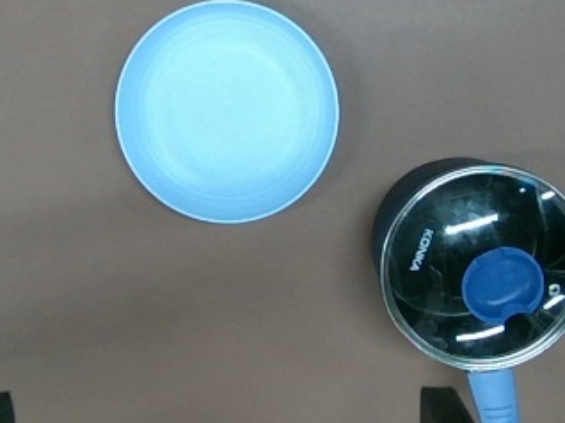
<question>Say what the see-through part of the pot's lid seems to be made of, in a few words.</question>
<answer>Clear glass</answer>
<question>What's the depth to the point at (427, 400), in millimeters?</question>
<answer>~148 millimetres</answer>
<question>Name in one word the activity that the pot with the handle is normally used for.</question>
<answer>Cooking</answer>
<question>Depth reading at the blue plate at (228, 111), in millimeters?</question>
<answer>~626 millimetres</answer>
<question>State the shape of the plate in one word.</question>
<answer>Round</answer>
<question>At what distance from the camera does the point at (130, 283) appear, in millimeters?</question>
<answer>~663 millimetres</answer>
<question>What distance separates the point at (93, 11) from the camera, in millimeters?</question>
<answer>~609 millimetres</answer>
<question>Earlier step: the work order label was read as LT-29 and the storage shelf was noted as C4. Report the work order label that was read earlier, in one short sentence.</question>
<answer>The work order label was LT-29.</answer>
